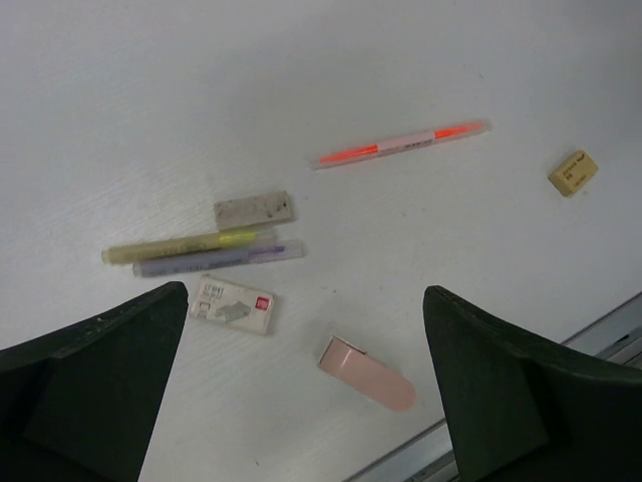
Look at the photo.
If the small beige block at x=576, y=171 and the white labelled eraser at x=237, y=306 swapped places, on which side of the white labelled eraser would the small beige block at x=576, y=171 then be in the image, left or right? left
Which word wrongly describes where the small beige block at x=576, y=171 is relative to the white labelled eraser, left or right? left
